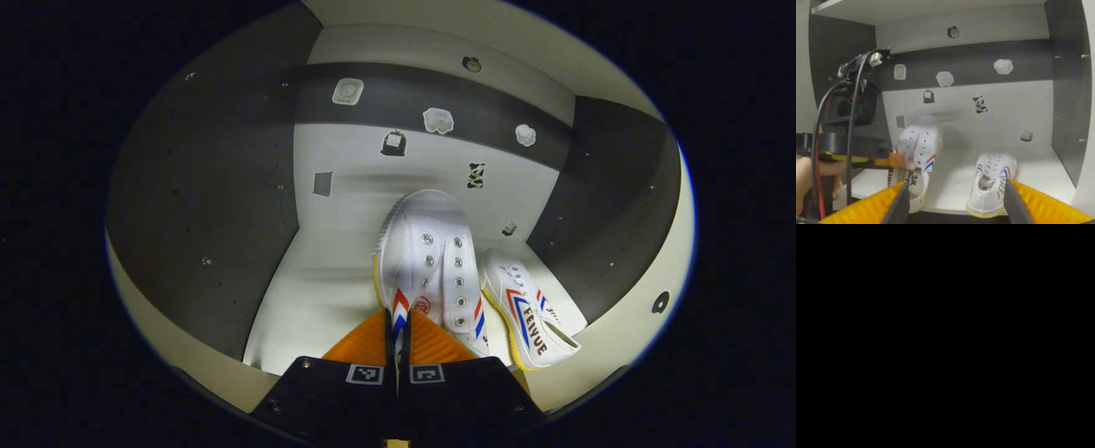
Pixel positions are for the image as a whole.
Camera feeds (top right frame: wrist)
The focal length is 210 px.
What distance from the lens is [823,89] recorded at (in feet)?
1.234

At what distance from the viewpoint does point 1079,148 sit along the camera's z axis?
0.322 m

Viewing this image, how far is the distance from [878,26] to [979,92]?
0.392 m

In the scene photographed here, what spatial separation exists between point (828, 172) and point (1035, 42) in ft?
1.842

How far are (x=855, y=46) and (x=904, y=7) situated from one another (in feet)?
0.583

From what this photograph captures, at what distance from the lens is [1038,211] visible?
9.9 centimetres

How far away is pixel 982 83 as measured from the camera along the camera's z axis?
1.807 ft

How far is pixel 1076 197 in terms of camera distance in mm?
271

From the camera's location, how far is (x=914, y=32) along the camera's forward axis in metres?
0.555

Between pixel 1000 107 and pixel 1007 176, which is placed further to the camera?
pixel 1000 107

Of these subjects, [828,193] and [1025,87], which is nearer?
[828,193]

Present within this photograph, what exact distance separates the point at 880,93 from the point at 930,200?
1.320ft

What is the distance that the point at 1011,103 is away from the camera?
0.546 m

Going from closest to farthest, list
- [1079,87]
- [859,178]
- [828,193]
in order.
[828,193] < [1079,87] < [859,178]

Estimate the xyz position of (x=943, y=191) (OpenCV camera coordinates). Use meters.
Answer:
(-0.006, 0.196, 0.414)

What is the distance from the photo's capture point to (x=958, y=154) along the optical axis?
570 millimetres

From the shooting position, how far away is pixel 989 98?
1.828 feet

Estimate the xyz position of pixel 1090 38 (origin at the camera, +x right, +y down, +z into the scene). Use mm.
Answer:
(191, -107, 202)

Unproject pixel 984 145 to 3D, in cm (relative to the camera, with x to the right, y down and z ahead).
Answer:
(11.7, 11.3, 59.6)

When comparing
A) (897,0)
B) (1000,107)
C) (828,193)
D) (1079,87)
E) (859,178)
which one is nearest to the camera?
(828,193)

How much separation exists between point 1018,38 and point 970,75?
0.177 metres

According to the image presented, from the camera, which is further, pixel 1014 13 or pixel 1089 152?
pixel 1014 13

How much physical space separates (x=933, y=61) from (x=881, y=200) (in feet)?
1.642
